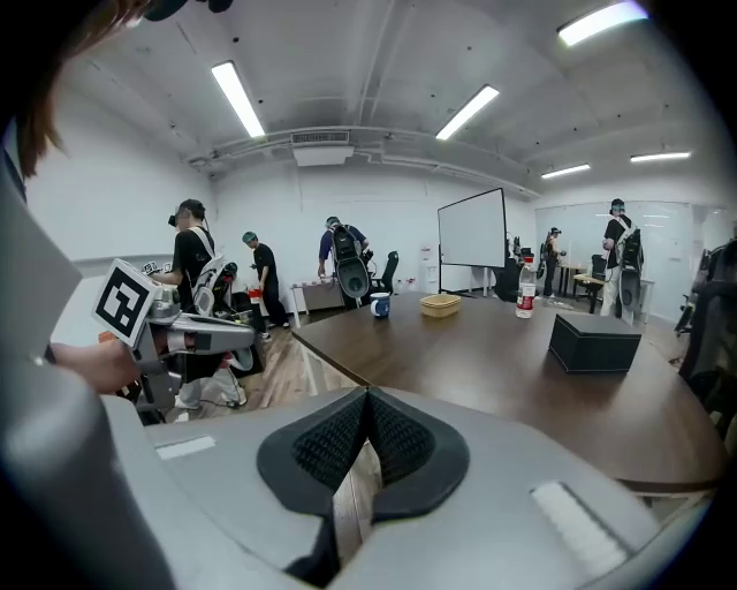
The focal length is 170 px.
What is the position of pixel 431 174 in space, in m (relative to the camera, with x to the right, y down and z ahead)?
(1.517, -2.953, 3.575)

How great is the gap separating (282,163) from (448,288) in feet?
15.084

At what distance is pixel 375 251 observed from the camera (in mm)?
3594

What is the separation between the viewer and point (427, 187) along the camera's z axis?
3621 millimetres

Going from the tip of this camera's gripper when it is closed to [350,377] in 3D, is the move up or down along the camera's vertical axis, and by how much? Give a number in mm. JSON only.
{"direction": "down", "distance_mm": 136}

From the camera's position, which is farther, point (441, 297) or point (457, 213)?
point (457, 213)

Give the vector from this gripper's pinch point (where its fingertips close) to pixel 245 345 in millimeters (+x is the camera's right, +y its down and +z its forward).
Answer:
(-152, 10, 89)

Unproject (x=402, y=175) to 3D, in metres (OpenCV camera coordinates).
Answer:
(0.768, -2.732, 3.437)

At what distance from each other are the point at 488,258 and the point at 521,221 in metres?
4.228

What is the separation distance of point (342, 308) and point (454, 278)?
280.1 cm

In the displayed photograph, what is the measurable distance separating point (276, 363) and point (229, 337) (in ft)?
6.364

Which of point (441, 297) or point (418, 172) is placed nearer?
point (441, 297)

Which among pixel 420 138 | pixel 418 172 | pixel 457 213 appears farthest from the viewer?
pixel 418 172

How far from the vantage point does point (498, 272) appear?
2.299 metres

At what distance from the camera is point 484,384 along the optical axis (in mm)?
286

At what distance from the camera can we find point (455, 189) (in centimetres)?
378.1

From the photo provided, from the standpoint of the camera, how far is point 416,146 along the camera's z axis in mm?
3000

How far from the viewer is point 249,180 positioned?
2.690 meters

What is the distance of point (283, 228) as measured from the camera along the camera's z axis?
3059mm

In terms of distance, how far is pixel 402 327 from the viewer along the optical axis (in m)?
0.603

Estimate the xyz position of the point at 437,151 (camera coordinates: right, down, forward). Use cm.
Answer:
(154.8, -328.1, 311.5)

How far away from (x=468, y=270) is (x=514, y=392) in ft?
15.009

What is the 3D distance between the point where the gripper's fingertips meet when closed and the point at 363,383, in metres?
0.279

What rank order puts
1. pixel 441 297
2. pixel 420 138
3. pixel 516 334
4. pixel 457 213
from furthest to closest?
pixel 420 138, pixel 457 213, pixel 441 297, pixel 516 334

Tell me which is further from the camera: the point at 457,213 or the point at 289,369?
the point at 457,213

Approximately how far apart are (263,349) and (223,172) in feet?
12.055

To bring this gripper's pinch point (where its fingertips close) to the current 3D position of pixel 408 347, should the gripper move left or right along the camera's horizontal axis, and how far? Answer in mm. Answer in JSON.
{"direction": "right", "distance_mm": 118}
